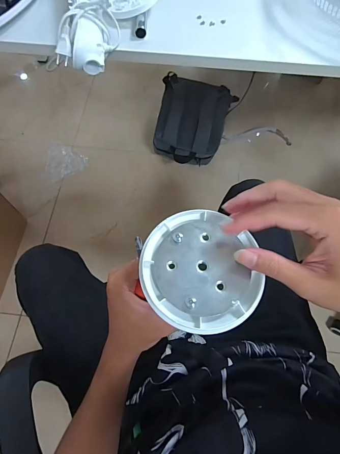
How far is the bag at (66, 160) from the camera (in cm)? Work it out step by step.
Opposite edges: (46, 162), (87, 162)
Physical size ≈ 19.7 cm
Size in the image = 87 - 46 = 41 px
Focal length ≈ 300 px
Distance from the camera = focal length × physical size / size in the image = 300 × 19.7 / 41 = 144.1 cm
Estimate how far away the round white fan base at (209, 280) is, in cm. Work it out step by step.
Opposite edges: (138, 276), (265, 276)
Physical size ≈ 10.9 cm
Size in the image = 265 - 138 = 127 px
Distance from the camera = focal length × physical size / size in the image = 300 × 10.9 / 127 = 25.7 cm
